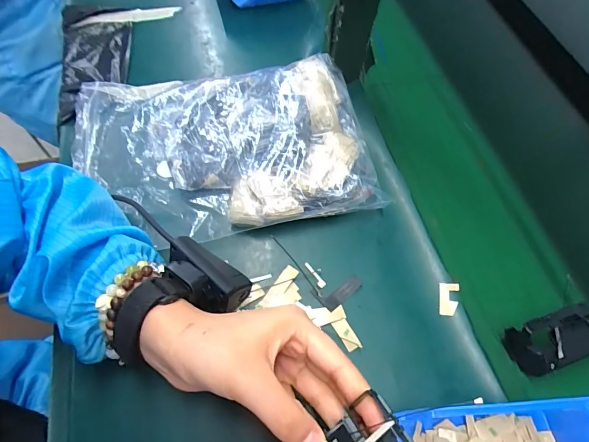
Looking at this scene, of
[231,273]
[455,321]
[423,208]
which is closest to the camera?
[231,273]

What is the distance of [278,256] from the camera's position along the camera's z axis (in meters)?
0.370

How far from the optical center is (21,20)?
713mm

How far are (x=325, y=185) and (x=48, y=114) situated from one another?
2.368ft

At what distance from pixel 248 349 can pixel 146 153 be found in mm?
277

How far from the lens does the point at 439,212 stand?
1.395ft

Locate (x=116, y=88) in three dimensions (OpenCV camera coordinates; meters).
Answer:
(-0.217, -0.162, 0.462)

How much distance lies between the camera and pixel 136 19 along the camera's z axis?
55.0 cm

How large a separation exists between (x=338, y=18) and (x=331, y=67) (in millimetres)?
57

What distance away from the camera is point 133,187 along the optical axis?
0.406 m

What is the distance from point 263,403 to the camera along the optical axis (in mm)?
200

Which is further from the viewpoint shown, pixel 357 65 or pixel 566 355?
pixel 357 65

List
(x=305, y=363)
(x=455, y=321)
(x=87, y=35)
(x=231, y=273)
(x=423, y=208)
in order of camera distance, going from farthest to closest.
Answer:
(x=87, y=35), (x=423, y=208), (x=455, y=321), (x=231, y=273), (x=305, y=363)

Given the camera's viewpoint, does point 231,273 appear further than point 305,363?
Yes

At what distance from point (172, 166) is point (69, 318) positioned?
6.83 inches

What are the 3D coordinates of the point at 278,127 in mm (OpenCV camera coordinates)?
(-17, -97, 391)

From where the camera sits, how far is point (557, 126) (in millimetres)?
845

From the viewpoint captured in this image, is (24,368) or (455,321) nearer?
(455,321)

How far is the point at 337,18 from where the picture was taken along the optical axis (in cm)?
38.6

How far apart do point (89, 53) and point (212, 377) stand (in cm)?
49.2

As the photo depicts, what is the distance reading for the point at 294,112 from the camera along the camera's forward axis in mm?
391

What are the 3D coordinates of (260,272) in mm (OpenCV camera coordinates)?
(-33, 49, 364)

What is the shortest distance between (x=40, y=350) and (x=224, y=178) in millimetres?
329
